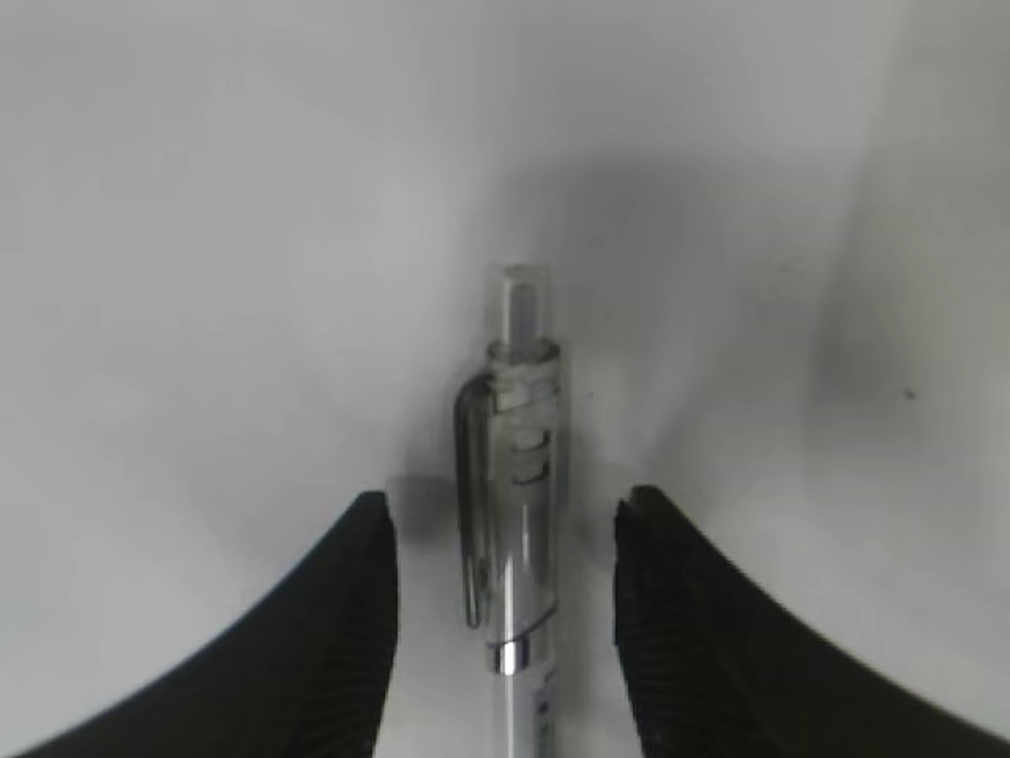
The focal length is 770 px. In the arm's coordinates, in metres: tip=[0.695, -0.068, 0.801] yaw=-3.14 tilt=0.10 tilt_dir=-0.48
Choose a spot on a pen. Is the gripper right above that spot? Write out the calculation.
Pen: pixel (510, 450)
Spot straight below the gripper: (500, 511)
Gap right in the picture ≈ 0.001 m
Gap up in the picture ≈ 0.013 m
Picture right, in the arm's axes = (cos(yaw), sin(yaw)) = (cos(-3.14), sin(-3.14)) = (-1.000, -0.002)
Picture up, in the arm's axes = (-sin(yaw), cos(yaw)) = (0.002, -1.000)
Move = gap right · picture right + gap up · picture up = 0.001 · (-1.000, -0.002) + 0.013 · (0.002, -1.000) = (-0.001, -0.013) m
Goal = tip + move = (0.695, -0.068) + (-0.001, -0.013) = (0.694, -0.081) m
Distance to move = √((-0.001)² + (-0.013)²) = 0.013 m
Lined up (within 0.02 m)? 0.013 < 0.02, so yes
